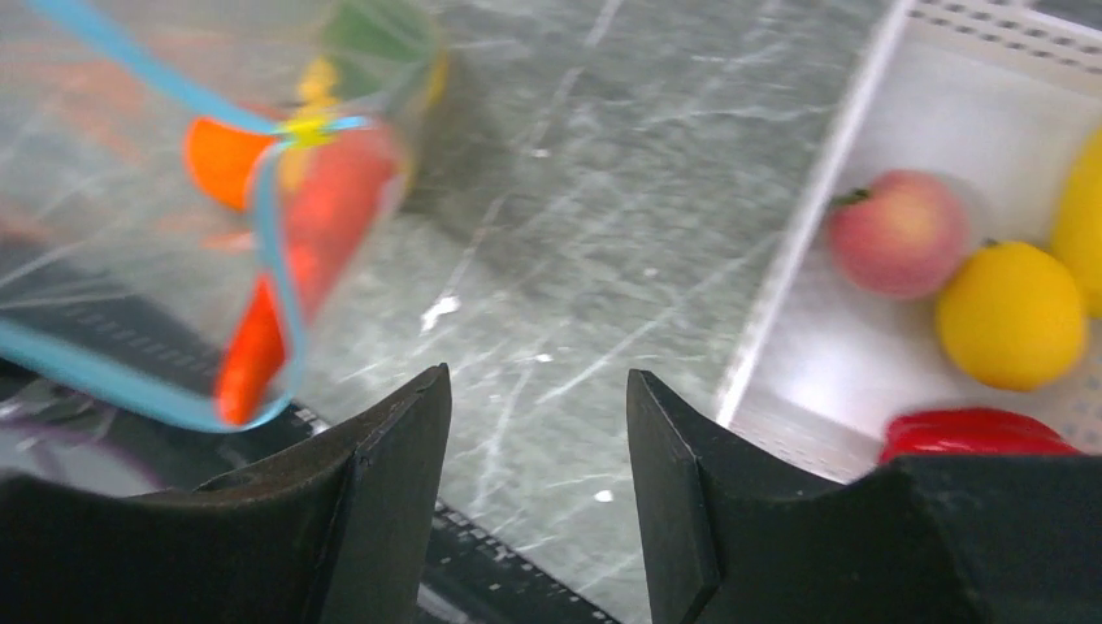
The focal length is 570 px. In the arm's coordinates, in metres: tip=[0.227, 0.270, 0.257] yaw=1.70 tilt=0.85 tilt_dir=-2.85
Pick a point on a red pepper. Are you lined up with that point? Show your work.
Red pepper: pixel (977, 429)
Where the gripper would land, going straight down: (620, 323)
Offset right in the picture ≈ 0.206 m
Offset up in the picture ≈ -0.055 m
Picture right, in the arm's axes = (cos(yaw), sin(yaw)) = (cos(1.70), sin(1.70)) = (-0.129, 0.992)
Picture up, in the arm's axes = (-sin(yaw), cos(yaw)) = (-0.992, -0.129)
Move = offset right × picture right + offset up × picture up = 0.206 × (-0.129, 0.992) + (-0.055) × (-0.992, -0.129) = (0.028, 0.211) m
Goal = tip + move = (0.227, 0.270) + (0.028, 0.211) = (0.255, 0.481) m
Distance to move = √(0.028² + 0.211²) = 0.213 m
Lined up (within 0.02 m)? 0.213 ≥ 0.02, so no
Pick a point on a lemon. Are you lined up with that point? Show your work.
Lemon: pixel (1011, 308)
Where the gripper would land, going straight down: (620, 323)
Offset right in the picture ≈ 0.218 m
Offset up in the picture ≈ 0.014 m
Picture right, in the arm's axes = (cos(yaw), sin(yaw)) = (cos(1.70), sin(1.70)) = (-0.129, 0.992)
Picture up, in the arm's axes = (-sin(yaw), cos(yaw)) = (-0.992, -0.129)
Move = offset right × picture right + offset up × picture up = 0.218 × (-0.129, 0.992) + 0.014 × (-0.992, -0.129) = (-0.042, 0.214) m
Goal = tip + move = (0.227, 0.270) + (-0.042, 0.214) = (0.185, 0.484) m
Distance to move = √((-0.042)² + 0.214²) = 0.218 m
Lined up (within 0.02 m)? 0.218 ≥ 0.02, so no
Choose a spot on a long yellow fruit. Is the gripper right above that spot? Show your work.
Long yellow fruit: pixel (1076, 233)
Where the gripper would land, going straight down: (620, 323)
Offset right in the picture ≈ 0.256 m
Offset up in the picture ≈ 0.055 m
Picture right, in the arm's axes = (cos(yaw), sin(yaw)) = (cos(1.70), sin(1.70)) = (-0.129, 0.992)
Picture up, in the arm's axes = (-sin(yaw), cos(yaw)) = (-0.992, -0.129)
Move = offset right × picture right + offset up × picture up = 0.256 × (-0.129, 0.992) + 0.055 × (-0.992, -0.129) = (-0.088, 0.247) m
Goal = tip + move = (0.227, 0.270) + (-0.088, 0.247) = (0.139, 0.517) m
Distance to move = √((-0.088)² + 0.247²) = 0.262 m
Lined up (within 0.02 m)? 0.262 ≥ 0.02, so no
